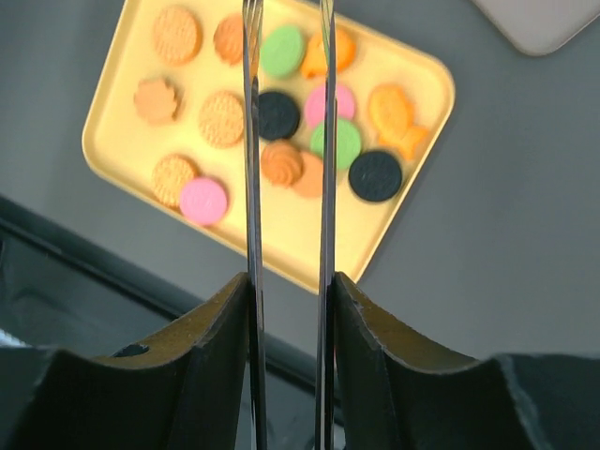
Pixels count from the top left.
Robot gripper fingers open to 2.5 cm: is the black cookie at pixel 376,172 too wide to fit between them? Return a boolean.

true

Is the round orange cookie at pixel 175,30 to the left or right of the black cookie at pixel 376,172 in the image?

left

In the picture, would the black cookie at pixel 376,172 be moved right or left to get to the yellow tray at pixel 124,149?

left

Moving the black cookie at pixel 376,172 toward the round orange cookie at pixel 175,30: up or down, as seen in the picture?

up

